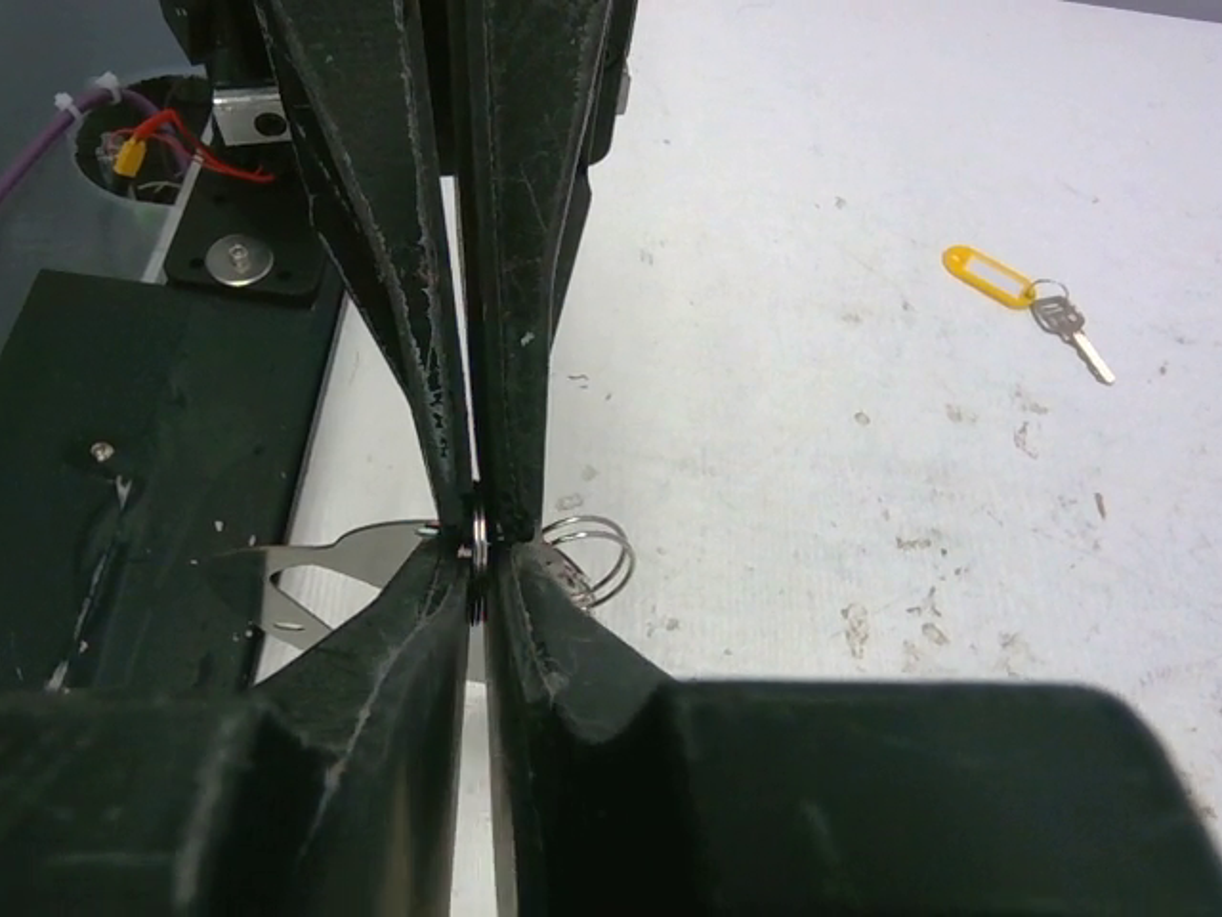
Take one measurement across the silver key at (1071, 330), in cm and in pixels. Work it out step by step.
Real size ≈ 4.4 cm
Endpoints: (1041, 300), (1106, 365)
Apparent size = sqrt((1106 - 1041)^2 + (365 - 300)^2) = 92 px
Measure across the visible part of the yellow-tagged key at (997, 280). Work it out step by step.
Real size ≈ 5.0 cm
Endpoints: (945, 250), (1032, 301)
Apparent size = sqrt((1032 - 945)^2 + (301 - 250)^2) = 101 px
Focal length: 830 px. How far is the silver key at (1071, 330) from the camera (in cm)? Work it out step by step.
Distance = focal length * real size / apparent size = 830 * 4.4 / 92 = 39.7 cm
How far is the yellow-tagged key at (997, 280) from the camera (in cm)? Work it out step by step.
Distance = focal length * real size / apparent size = 830 * 5.0 / 101 = 41.1 cm
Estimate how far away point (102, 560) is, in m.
0.312
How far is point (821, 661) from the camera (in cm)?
31.9
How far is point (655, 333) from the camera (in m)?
0.389
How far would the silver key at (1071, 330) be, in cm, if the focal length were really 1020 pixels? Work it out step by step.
Distance = focal length * real size / apparent size = 1020 * 4.4 / 92 = 48.8 cm
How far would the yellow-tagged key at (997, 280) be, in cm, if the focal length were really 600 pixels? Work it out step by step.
Distance = focal length * real size / apparent size = 600 * 5.0 / 101 = 29.7 cm
